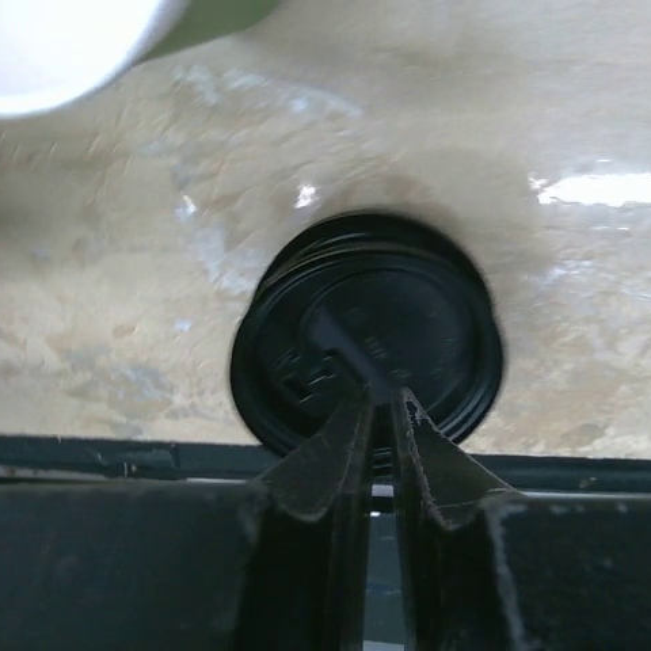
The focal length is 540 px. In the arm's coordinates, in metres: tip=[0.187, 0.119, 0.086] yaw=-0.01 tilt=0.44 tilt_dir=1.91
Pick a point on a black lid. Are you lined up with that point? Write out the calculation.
Black lid: at (370, 299)
Spot straight below the gripper: (401, 334)
Offset right in the image: about -0.009 m
Offset up in the image: about 0.013 m
Image right, in the arm's axes = (cos(yaw), sin(yaw)) = (cos(-0.01), sin(-0.01)) = (1.000, -0.010)
Image up, in the arm's axes = (-sin(yaw), cos(yaw)) = (0.010, 1.000)
Move = offset right * image right + offset up * image up = -0.009 * (1.000, -0.010) + 0.013 * (0.010, 1.000) = (-0.009, 0.013) m
New position = tip + move = (0.187, 0.119) + (-0.009, 0.013) = (0.178, 0.132) m
Distance to move = sqrt((-0.009)^2 + 0.013^2) = 0.016 m
Lined up (within 0.02 m)? 0.016 < 0.02, so yes
